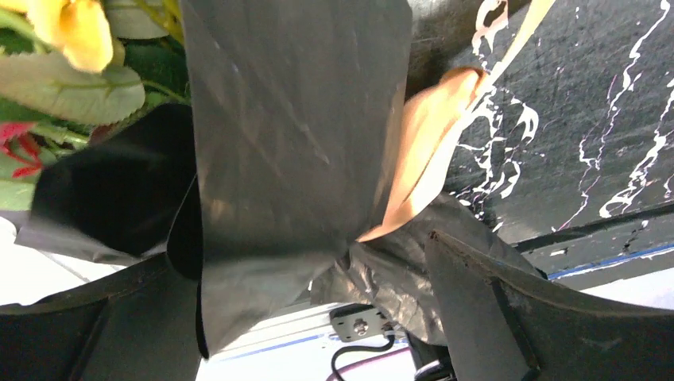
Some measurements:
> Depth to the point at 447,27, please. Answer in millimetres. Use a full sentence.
Relative to the camera, the point at 447,27 sits at a depth of 155 mm.
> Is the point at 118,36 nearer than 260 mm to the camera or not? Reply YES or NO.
YES.
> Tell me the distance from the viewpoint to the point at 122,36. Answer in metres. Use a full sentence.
Seen from the camera, the point at 122,36 lies at a depth of 0.132 m.
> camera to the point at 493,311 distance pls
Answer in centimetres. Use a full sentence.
The camera sees the point at 493,311 at a depth of 8.6 cm.
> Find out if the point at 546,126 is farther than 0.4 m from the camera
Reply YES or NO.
NO.
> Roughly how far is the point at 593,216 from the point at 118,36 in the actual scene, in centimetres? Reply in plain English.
Straight-line distance, the point at 593,216 to the point at 118,36: 35.6 cm.
